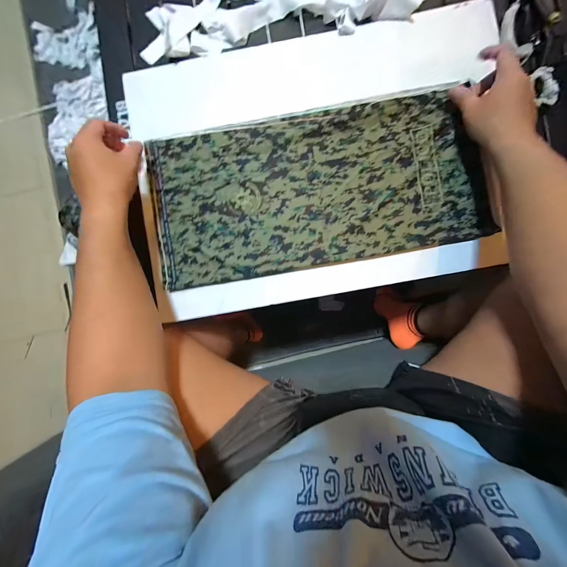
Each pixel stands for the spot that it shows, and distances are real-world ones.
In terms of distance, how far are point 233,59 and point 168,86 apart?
122mm

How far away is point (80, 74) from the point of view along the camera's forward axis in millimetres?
927

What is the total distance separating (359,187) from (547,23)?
0.393m

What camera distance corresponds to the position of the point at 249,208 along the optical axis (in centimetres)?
40.7

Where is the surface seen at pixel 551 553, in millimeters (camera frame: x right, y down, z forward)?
(161, 163, 153)

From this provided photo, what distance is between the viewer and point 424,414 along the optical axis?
1.164ft

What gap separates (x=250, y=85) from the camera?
459 millimetres

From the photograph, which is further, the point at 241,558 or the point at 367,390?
the point at 367,390

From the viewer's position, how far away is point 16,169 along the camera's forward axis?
1040mm

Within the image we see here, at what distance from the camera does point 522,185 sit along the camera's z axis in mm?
298

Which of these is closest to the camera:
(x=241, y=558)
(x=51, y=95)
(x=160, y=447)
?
(x=241, y=558)

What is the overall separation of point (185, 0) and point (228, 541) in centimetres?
74.8

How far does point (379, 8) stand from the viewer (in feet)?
1.344

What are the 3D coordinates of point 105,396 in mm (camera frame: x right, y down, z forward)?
(-178, 113, 254)

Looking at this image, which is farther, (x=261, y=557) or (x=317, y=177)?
(x=317, y=177)

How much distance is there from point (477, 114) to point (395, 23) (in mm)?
227

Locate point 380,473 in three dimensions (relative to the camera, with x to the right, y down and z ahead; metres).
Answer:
(0.092, 0.180, 0.239)

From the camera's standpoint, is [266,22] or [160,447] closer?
[160,447]

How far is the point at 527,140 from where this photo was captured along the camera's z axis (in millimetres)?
313

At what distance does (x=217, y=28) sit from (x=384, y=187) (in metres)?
0.385

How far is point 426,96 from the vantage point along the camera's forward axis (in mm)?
414

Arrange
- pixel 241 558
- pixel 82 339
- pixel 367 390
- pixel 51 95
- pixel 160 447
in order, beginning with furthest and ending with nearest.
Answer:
pixel 51 95 > pixel 367 390 > pixel 82 339 > pixel 160 447 > pixel 241 558

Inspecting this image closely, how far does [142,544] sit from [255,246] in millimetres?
336
